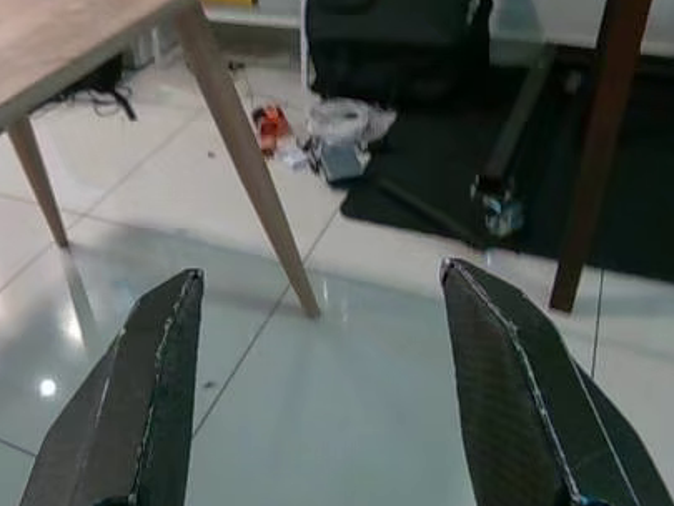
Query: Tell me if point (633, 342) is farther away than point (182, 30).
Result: yes
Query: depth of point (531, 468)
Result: 0.079 m.
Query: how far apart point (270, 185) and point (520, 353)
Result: Estimated: 0.910 m.
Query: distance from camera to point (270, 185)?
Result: 0.981 m, roughly.
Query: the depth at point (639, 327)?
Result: I'd say 1.178 m.
